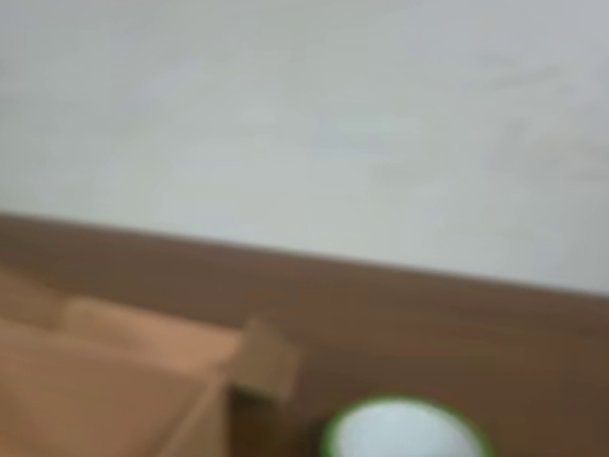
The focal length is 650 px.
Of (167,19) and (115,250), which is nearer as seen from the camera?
(167,19)

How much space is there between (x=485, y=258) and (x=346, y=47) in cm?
23.9

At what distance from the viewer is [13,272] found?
24.46 inches

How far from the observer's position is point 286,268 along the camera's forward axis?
0.655 m

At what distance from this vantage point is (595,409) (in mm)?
478

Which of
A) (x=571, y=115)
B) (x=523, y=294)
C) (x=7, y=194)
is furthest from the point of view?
(x=7, y=194)

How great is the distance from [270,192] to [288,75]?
119 mm

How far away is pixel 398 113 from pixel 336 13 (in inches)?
4.14

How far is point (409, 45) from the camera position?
58.9 centimetres

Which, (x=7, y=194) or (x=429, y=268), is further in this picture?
(x=7, y=194)

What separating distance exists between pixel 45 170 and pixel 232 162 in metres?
0.228

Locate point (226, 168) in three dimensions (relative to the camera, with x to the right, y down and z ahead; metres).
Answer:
(-0.082, -0.062, 0.671)

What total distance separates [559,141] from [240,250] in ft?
1.037

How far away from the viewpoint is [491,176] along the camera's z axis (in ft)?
2.026

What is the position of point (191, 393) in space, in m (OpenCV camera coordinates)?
(-0.059, 0.087, 0.336)

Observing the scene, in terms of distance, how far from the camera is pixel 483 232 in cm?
63.9

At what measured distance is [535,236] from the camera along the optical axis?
63.0cm

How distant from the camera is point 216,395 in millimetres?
322

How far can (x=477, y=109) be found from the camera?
59.8 centimetres

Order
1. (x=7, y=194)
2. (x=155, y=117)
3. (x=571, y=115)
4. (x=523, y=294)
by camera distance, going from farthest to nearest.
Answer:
(x=7, y=194), (x=155, y=117), (x=523, y=294), (x=571, y=115)

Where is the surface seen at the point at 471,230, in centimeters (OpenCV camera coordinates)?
(15.6, 0.3, 64.1)

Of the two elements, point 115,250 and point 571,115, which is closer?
point 571,115

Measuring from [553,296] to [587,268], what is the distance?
0.134ft
